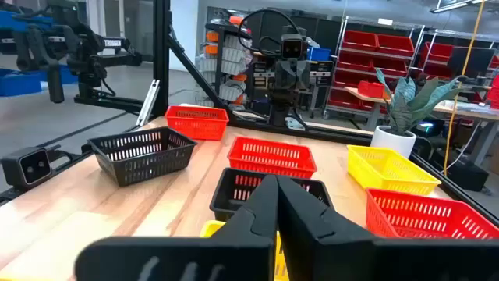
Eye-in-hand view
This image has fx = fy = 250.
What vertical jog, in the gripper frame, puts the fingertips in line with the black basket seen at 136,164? 115 millimetres down
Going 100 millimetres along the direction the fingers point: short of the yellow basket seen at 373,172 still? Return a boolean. True
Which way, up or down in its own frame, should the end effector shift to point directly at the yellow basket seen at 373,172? Down
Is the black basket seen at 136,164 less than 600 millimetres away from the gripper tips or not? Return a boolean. True
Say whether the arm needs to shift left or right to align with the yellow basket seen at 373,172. right
